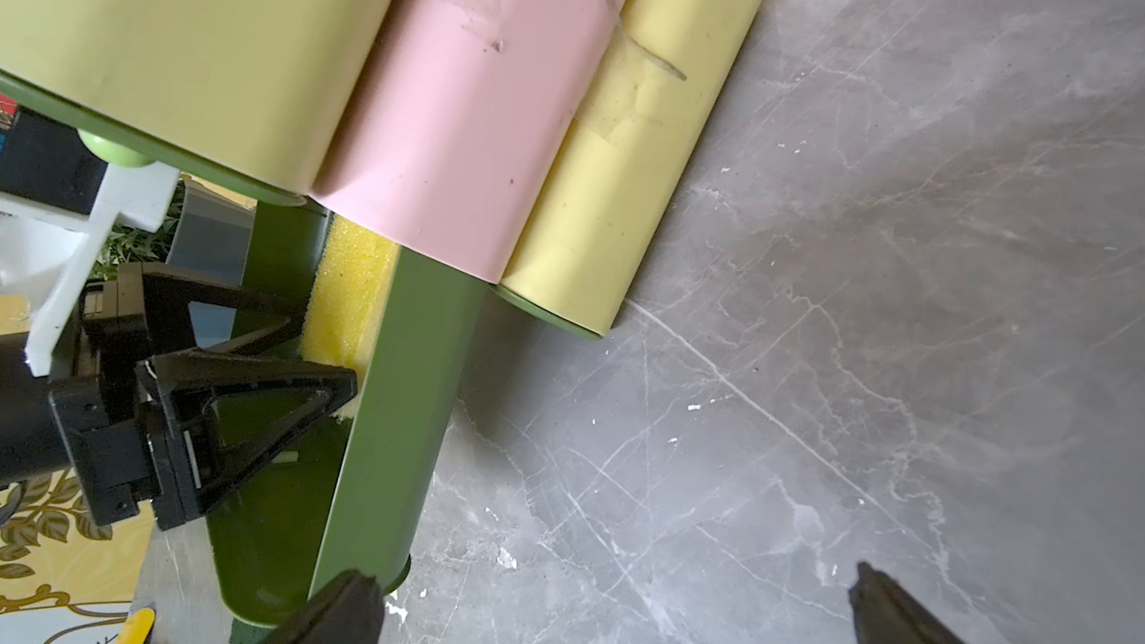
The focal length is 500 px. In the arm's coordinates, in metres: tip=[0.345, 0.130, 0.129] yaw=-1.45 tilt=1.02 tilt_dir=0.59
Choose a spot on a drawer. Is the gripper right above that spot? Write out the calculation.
Drawer: pixel (398, 406)
Going straight down, the gripper lands at: (795, 571)
Gap right in the image ≈ -0.102 m
Gap up in the image ≈ 0.051 m
Image right, in the arm's axes = (cos(yaw), sin(yaw)) = (cos(-1.45), sin(-1.45)) = (0.121, -0.993)
Image up, in the arm's axes = (-sin(yaw), cos(yaw)) = (0.993, 0.121)
Move = gap right · image right + gap up · image up = -0.102 · (0.121, -0.993) + 0.051 · (0.993, 0.121) = (0.038, 0.107) m
New position = tip + move = (0.345, 0.130) + (0.038, 0.107) = (0.383, 0.237) m
Length of the move = √(0.038² + 0.107²) = 0.114 m
Lined up (within 0.02 m)? 0.114 ≥ 0.02, so no
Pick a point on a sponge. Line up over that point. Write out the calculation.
Sponge: pixel (353, 276)
Going straight down, the gripper lands at: (795, 571)
Gap right in the image ≈ -0.177 m
Gap up in the image ≈ 0.126 m
Image right, in the arm's axes = (cos(yaw), sin(yaw)) = (cos(-1.45), sin(-1.45)) = (0.121, -0.993)
Image up, in the arm's axes = (-sin(yaw), cos(yaw)) = (0.993, 0.121)
Move = gap right · image right + gap up · image up = -0.177 · (0.121, -0.993) + 0.126 · (0.993, 0.121) = (0.104, 0.191) m
New position = tip + move = (0.345, 0.130) + (0.104, 0.191) = (0.449, 0.321) m
Length of the move = √(0.104² + 0.191²) = 0.217 m
Lined up before the move (within 0.02 m)? 0.217 ≥ 0.02, so no
